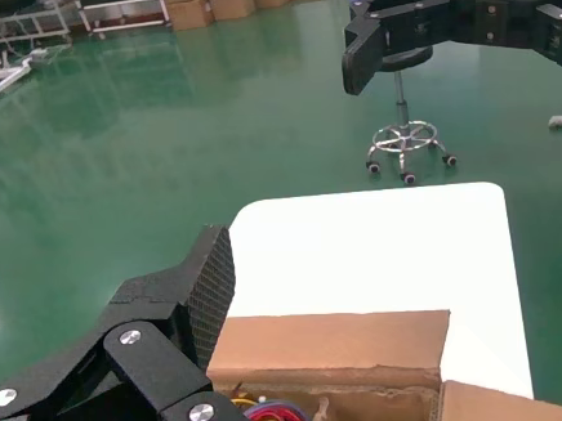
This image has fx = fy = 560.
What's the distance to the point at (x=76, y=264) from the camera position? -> 2.43 metres
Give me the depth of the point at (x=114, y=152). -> 3.19 metres
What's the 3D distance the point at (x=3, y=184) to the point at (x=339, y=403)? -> 2.99 metres
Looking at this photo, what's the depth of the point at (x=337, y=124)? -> 3.11 metres
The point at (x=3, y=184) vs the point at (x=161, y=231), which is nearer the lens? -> The point at (x=161, y=231)
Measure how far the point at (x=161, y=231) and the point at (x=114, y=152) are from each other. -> 0.86 metres
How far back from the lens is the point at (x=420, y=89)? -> 3.18 metres
